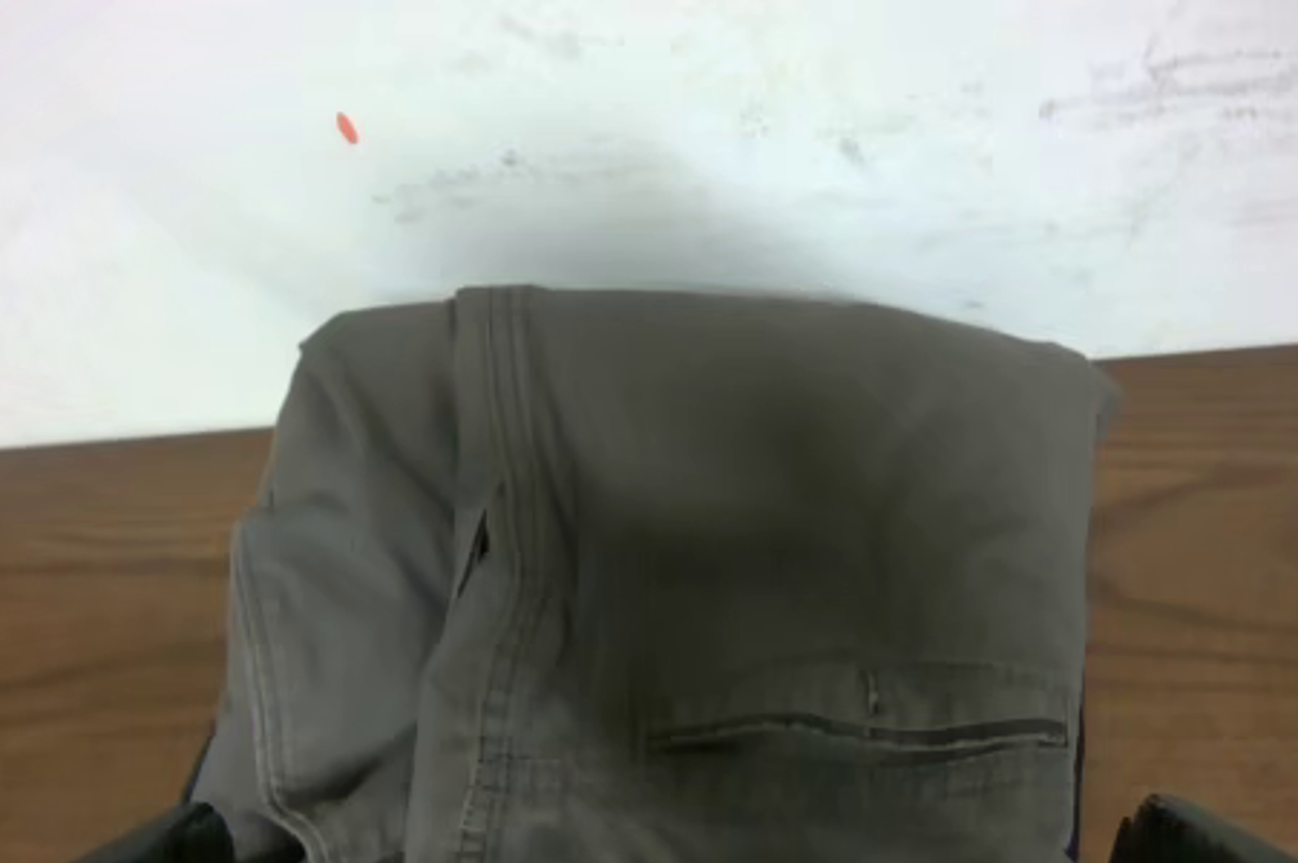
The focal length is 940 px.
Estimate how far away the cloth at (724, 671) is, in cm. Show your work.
True size ≈ 25.0 cm
Edge pixels: (232, 656), (1081, 683)
Apparent size = √((1081 - 232)² + (683 - 656)²) = 849 px
Depth = focal length · true size / apparent size = 940 · 25.0 / 849 = 27.7 cm
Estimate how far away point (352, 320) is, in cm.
31.3
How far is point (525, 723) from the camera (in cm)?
28.7
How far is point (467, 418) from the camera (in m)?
0.310
